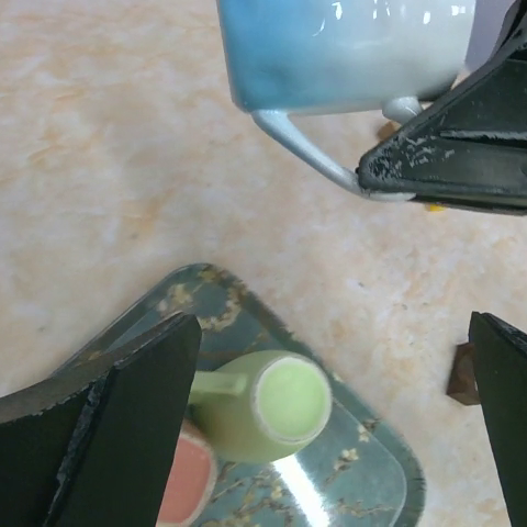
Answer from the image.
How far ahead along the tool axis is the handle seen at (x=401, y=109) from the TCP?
85 mm.
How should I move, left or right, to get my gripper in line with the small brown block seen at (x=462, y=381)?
Right.
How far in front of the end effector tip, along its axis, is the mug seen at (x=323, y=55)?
80 mm.
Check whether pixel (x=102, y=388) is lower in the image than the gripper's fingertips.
Yes.
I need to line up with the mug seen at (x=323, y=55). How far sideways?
Left 3 mm.
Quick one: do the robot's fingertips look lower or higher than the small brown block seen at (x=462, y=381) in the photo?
Higher.
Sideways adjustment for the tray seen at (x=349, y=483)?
Right 15 mm.
